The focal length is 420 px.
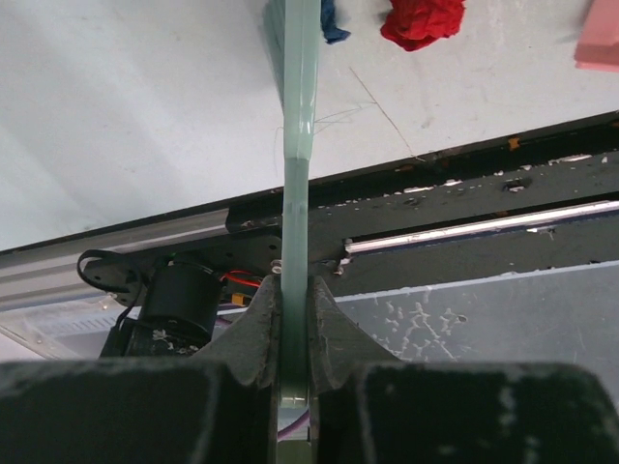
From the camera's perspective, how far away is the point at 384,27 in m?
0.21

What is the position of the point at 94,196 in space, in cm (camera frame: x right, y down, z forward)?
(-16.9, -2.8, 32.3)

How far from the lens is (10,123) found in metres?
0.27

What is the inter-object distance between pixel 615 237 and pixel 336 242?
0.21 metres

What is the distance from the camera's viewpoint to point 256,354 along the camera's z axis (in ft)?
0.25

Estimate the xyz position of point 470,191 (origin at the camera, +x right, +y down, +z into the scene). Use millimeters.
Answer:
(114, -29, 297)

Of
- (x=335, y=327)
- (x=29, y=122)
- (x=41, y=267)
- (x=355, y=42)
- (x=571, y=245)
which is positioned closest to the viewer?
(x=335, y=327)

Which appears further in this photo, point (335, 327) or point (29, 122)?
point (29, 122)

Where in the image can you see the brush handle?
[297,145]

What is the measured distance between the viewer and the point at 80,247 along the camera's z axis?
37.5 cm

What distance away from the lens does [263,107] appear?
0.26m

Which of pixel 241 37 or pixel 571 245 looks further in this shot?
pixel 571 245

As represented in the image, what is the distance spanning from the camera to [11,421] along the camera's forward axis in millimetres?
32

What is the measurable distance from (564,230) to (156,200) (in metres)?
0.31

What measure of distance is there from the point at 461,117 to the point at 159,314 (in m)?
0.26

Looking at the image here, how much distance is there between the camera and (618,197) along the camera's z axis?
0.966ft

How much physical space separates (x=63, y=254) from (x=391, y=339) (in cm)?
34.0

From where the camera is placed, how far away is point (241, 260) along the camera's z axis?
0.36m
